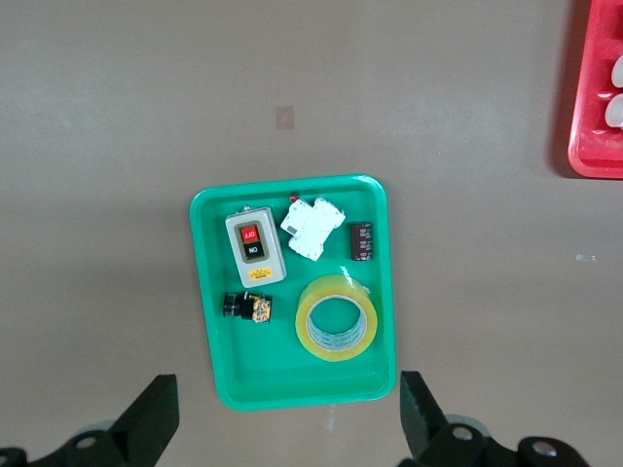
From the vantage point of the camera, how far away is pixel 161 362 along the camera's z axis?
0.57 m

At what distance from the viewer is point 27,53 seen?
1.570ft

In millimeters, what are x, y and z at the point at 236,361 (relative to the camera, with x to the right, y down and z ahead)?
(-118, 186, 566)

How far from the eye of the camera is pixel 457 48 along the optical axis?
0.48m

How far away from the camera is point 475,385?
577 mm

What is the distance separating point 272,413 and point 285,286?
0.682ft

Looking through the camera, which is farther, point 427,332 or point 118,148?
point 427,332

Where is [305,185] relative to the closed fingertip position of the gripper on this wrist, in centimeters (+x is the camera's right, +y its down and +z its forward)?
(-0.2, -13.1, 33.3)

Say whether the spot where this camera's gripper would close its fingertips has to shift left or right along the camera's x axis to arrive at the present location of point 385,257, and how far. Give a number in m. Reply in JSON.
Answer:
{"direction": "right", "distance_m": 0.107}

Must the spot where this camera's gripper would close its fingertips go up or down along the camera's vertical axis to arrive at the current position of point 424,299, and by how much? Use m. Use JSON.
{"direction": "down", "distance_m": 0.027}

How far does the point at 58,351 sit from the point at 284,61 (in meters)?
0.53

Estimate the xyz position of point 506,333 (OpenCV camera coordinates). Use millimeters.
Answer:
(287, 143, 560)

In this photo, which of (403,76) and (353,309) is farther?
(353,309)

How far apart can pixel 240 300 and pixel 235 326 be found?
0.187 feet

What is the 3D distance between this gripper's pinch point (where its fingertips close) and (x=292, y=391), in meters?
0.44

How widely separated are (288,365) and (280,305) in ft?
0.32

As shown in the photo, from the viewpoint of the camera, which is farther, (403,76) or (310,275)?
(310,275)

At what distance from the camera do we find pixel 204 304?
20.53 inches

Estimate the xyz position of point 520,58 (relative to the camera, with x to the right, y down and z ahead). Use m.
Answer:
(0.265, -0.231, 0.482)

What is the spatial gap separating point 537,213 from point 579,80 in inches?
6.88

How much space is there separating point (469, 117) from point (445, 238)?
166 millimetres

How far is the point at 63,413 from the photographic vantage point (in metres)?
0.58

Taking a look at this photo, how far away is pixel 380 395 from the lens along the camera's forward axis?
561 mm

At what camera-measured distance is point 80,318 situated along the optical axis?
0.55 metres

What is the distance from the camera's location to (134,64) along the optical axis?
18.96 inches
